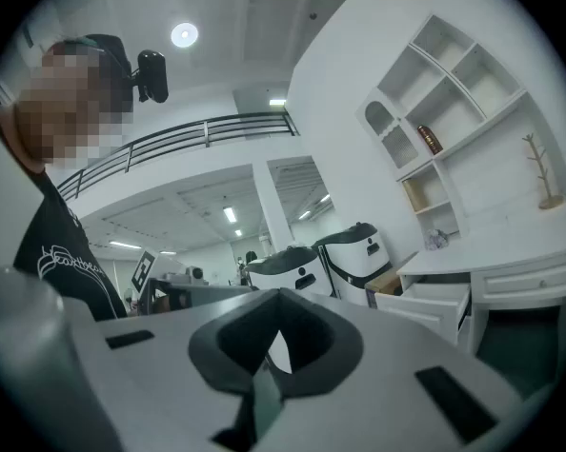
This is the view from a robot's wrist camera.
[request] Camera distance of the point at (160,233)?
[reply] The point at (160,233) sits about 134.1 in away.
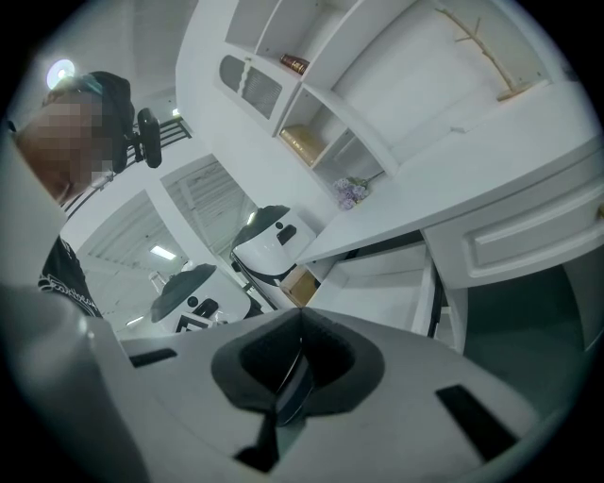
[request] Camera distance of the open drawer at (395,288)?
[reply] The open drawer at (395,288) sits about 12.9 in away.
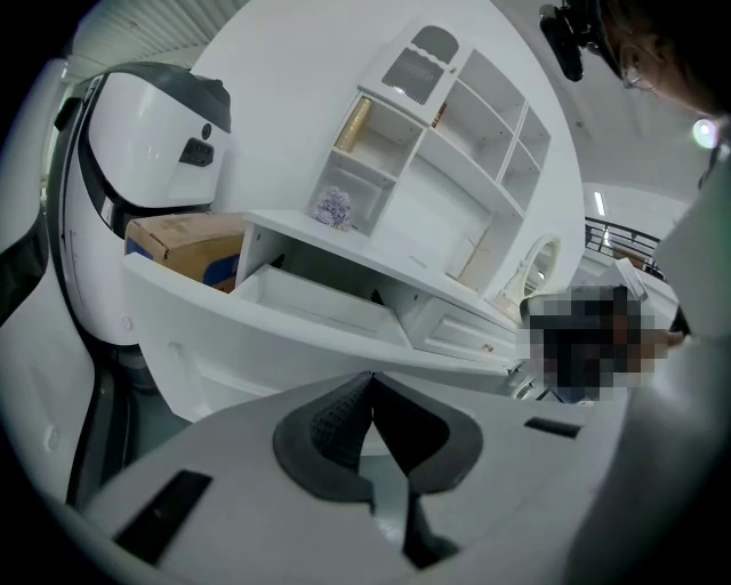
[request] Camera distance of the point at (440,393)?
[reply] The point at (440,393) sits about 3.0 in away.
